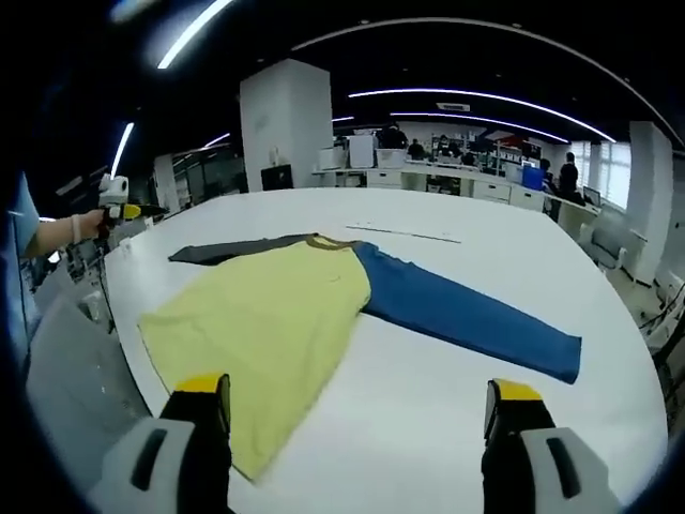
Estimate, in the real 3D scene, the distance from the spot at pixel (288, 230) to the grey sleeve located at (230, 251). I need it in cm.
16.7 cm
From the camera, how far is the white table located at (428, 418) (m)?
0.157 m
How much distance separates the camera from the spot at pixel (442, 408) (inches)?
6.4 in
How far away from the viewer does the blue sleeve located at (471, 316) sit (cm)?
26.7 cm
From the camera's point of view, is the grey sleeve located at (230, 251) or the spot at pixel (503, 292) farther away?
the grey sleeve located at (230, 251)
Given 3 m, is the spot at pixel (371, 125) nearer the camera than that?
no
